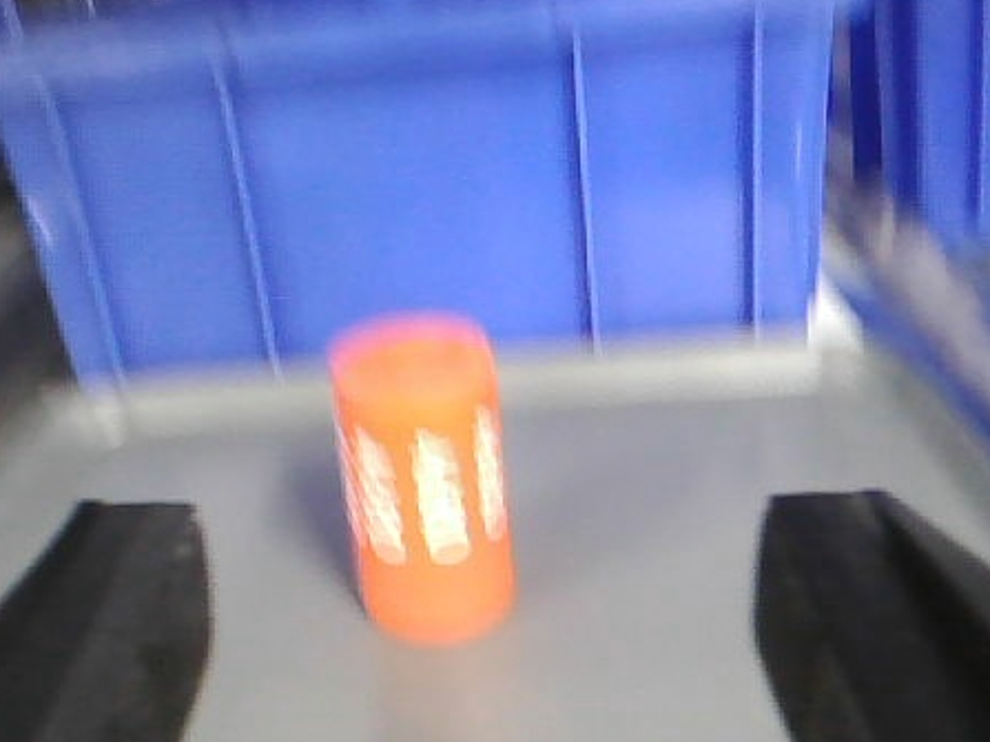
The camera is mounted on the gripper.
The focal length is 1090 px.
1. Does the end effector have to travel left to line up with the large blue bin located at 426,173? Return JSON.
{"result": true}
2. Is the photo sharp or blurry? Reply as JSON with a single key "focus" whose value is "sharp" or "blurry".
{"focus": "blurry"}
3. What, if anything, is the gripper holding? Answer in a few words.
Nothing; it's empty.
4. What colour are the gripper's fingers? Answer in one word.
Black
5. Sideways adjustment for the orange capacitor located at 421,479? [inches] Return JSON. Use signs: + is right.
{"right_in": -0.4}
